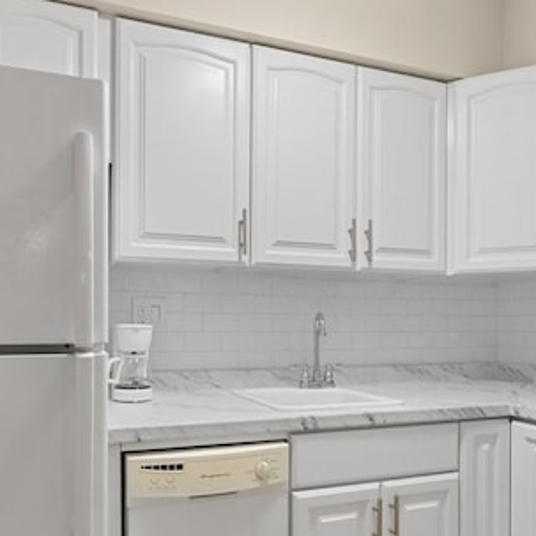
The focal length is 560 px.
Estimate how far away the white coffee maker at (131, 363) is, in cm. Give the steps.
Edge pixels: (132, 323), (130, 402)
Actual span ≈ 27.2 cm
Span in the image = sqrt((132 - 130)^2 + (402 - 323)^2) = 79 px
Distance from the camera = focal length * actual span / span in the image = 560 * 27.2 / 79 = 192.8 cm
